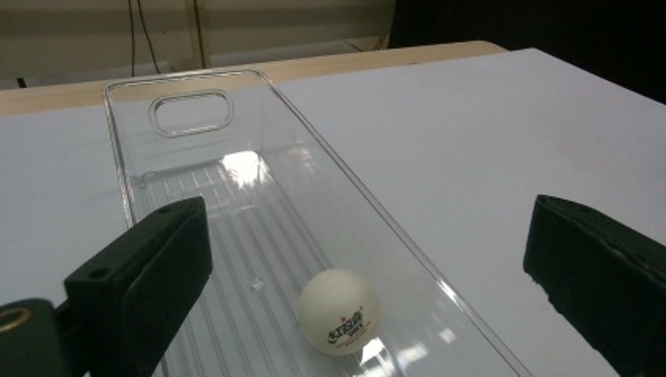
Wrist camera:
farther from lens, the spot at [305, 296] or the spot at [537, 212]: the spot at [305, 296]
the spot at [84, 62] camera distance: 47.8 inches
the spot at [509, 35] depth from viewpoint: 42.4 inches
